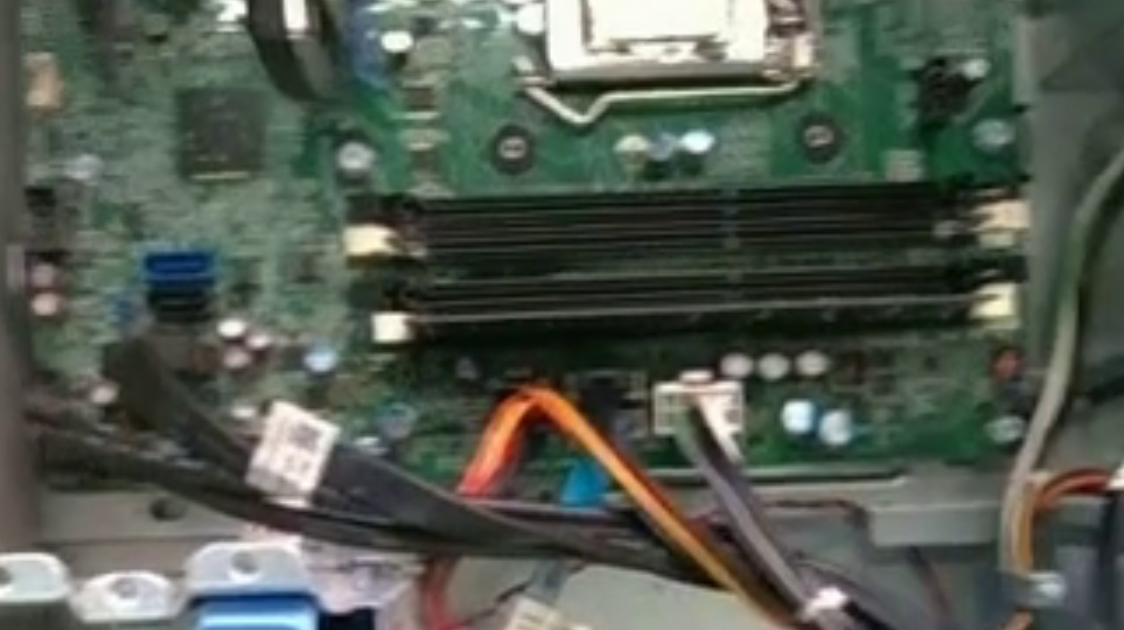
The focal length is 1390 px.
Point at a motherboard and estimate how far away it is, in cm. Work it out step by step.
Pixel: (498, 29)
Edges: (26, 73), (1010, 73)
Apparent size = 1010 - 26 = 984 px
Real size ~ 24.1 cm
Distance from the camera = focal length * real size / apparent size = 1390 * 24.1 / 984 = 34.0 cm
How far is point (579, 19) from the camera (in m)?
0.335
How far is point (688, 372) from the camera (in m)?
0.320
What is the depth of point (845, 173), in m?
0.339
